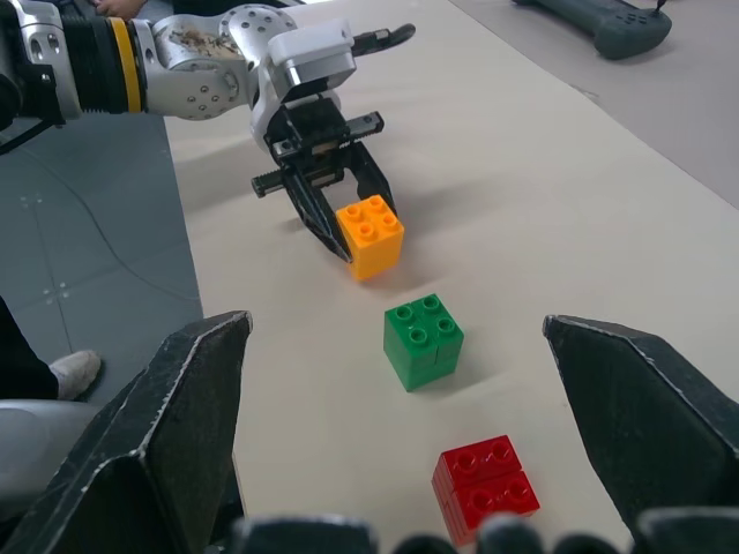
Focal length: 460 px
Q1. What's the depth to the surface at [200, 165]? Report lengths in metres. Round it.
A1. ~0.39 m

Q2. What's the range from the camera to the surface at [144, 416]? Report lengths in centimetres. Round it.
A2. ~6 cm

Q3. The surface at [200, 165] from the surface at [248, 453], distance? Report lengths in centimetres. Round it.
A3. ~26 cm

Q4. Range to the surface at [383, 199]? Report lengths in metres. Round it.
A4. ~0.30 m

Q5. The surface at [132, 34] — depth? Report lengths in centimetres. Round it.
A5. ~29 cm

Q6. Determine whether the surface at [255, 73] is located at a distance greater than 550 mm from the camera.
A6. no

